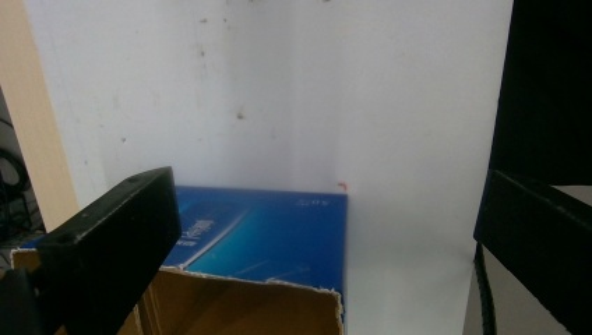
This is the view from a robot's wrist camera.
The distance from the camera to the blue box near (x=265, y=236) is 250 millimetres.
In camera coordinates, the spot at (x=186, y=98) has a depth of 338 millimetres.
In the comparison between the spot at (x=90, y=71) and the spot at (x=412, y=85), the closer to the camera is the spot at (x=412, y=85).
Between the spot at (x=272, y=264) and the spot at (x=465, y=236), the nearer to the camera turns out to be the spot at (x=272, y=264).
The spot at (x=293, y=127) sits 326 millimetres from the camera.
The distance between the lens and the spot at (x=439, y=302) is 357 millimetres.
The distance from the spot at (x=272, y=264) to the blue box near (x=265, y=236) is 41 millimetres.
